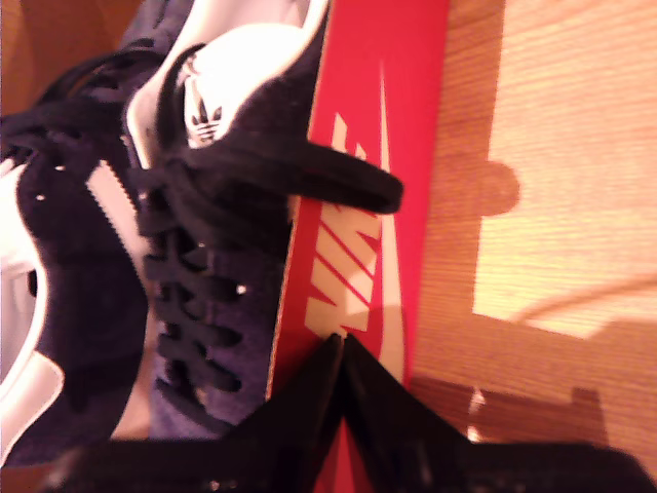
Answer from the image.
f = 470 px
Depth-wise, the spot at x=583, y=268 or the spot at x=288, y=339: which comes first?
the spot at x=288, y=339
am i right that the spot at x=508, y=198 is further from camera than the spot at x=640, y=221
yes
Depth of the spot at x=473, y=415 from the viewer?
0.171 meters
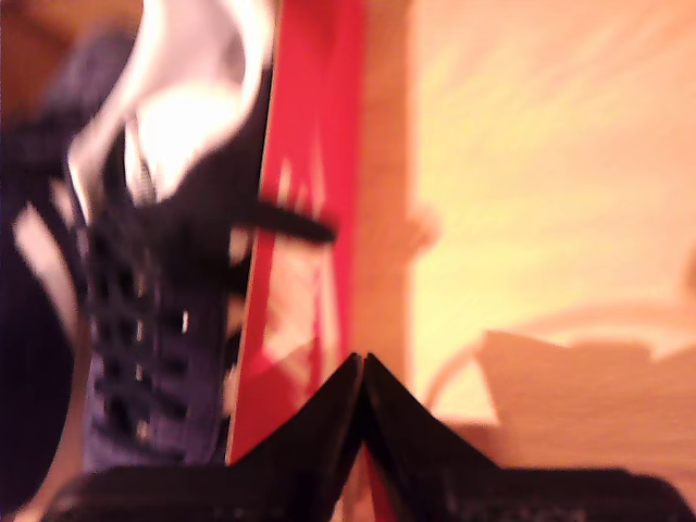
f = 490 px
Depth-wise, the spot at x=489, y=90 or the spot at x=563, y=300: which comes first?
the spot at x=563, y=300
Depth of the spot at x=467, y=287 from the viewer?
0.211 meters
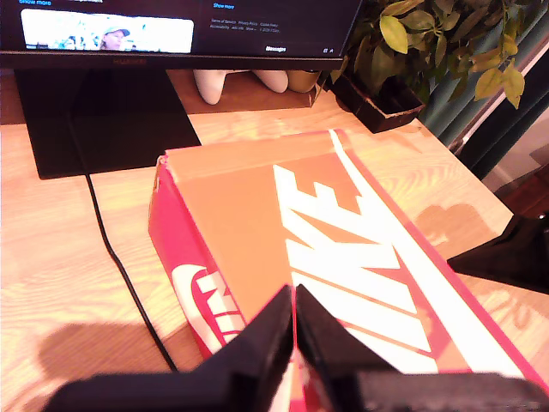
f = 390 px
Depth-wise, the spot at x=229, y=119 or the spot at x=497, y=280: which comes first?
the spot at x=497, y=280
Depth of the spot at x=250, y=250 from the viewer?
0.301 meters
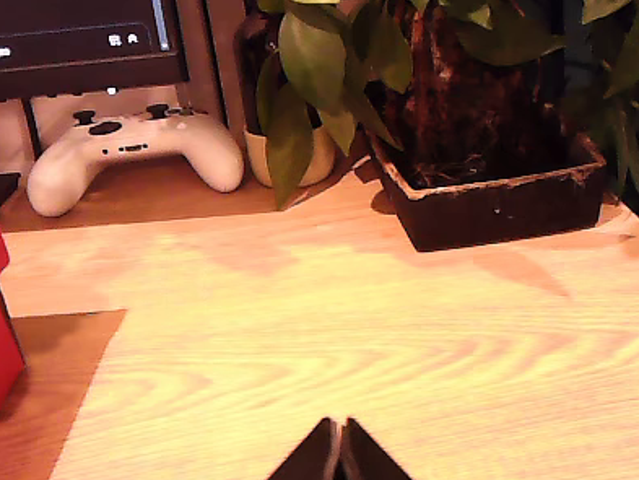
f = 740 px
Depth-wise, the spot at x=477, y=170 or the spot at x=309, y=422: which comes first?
the spot at x=309, y=422
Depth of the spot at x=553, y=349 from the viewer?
0.360 meters
